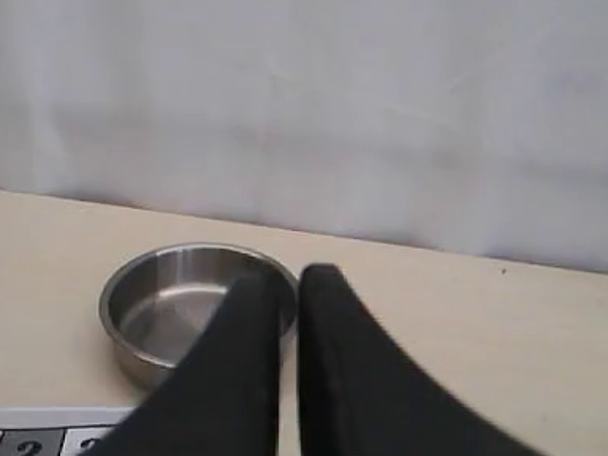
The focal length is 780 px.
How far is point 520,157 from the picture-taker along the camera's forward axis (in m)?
0.81

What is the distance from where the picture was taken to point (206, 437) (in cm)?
7.3

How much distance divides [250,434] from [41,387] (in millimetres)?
619

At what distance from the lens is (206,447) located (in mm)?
71

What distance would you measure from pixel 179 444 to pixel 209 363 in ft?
0.06

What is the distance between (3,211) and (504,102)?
558 millimetres

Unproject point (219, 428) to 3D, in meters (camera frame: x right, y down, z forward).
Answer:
(-0.008, 0.018, 0.075)

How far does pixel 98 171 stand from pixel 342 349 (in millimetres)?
837

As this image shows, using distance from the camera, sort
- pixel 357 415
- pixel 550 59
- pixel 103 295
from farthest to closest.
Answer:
pixel 550 59, pixel 103 295, pixel 357 415

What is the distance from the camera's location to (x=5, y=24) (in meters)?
0.80

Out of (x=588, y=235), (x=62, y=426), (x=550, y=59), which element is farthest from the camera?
(x=588, y=235)

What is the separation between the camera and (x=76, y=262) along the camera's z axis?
2.630 feet

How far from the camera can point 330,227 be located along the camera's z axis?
88.8cm

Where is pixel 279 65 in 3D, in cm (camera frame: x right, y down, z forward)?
(-2.5, -16.6, 78.9)

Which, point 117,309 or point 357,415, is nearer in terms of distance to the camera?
point 357,415

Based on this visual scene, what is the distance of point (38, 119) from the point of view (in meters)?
0.86

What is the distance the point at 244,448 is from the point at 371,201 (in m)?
0.80

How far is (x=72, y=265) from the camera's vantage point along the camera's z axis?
795 mm

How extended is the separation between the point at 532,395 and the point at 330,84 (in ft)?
1.13

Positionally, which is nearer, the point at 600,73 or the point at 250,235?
the point at 600,73

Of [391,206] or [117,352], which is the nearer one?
[117,352]

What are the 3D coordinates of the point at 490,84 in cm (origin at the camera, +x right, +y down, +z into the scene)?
(18.3, -14.2, 77.3)

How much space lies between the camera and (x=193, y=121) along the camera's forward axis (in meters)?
0.84
